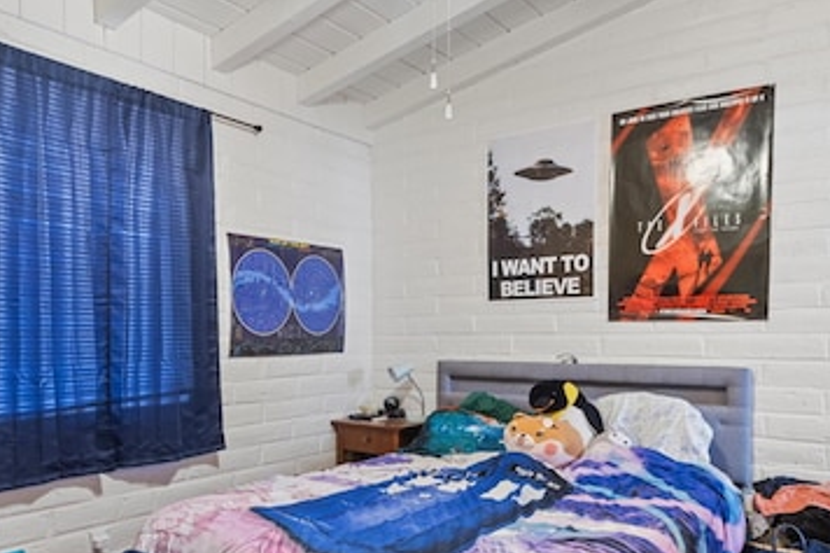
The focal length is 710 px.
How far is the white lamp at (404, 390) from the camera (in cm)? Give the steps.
Endpoints: (396, 365), (420, 421)
Physical span ≈ 35.9 cm
Apparent span = √((420 − 396)² + (421 − 365)²) = 61 px
Distance from the camera = focal length × physical span ÷ apparent span = 710 × 35.9 ÷ 61 = 417.9 cm
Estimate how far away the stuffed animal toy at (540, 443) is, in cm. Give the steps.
Endpoints: (507, 424), (584, 452)
Physical span ≈ 35.3 cm
Apparent span = √((584 − 507)² + (452 − 424)²) = 82 px
Distance from the camera = focal length × physical span ÷ apparent span = 710 × 35.3 ÷ 82 = 305.6 cm
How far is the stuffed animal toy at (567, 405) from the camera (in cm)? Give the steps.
Endpoints: (530, 388), (605, 429)
Physical span ≈ 39.1 cm
Apparent span = √((605 − 530)² + (429 − 388)²) = 85 px
Distance from the camera = focal length × physical span ÷ apparent span = 710 × 39.1 ÷ 85 = 326.6 cm
